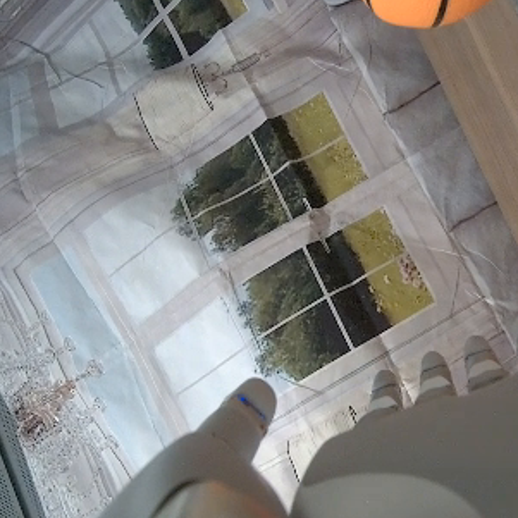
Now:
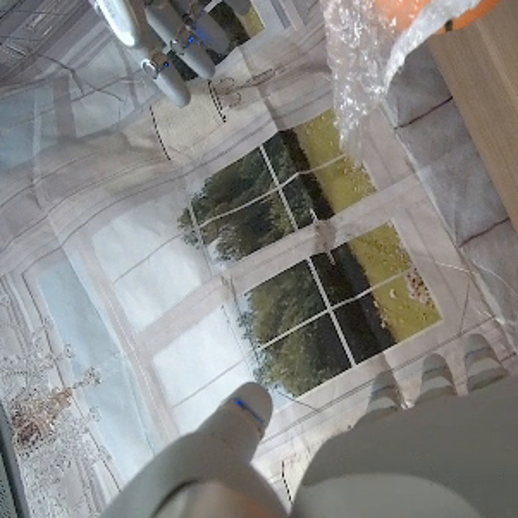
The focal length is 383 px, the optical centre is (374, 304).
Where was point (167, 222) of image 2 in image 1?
[161, 214]
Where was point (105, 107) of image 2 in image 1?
[86, 95]
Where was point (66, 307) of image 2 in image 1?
[62, 301]
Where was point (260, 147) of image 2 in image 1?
[250, 135]
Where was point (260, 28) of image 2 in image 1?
[243, 10]
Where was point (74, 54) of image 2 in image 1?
[47, 37]
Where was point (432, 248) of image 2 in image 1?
[424, 234]
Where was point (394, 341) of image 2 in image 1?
[390, 324]
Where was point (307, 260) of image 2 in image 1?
[302, 249]
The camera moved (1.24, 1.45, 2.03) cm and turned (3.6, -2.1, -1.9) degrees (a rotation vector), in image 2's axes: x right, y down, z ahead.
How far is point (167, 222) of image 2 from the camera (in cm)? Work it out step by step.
In image 1: (161, 214)
Lens distortion: small, but non-square pixels can throw off triangulation
Depth by eye: about 54.2 cm
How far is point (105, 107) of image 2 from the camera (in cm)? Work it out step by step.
In image 1: (86, 95)
Lens distortion: small, but non-square pixels can throw off triangulation
Depth by eye: about 64.1 cm
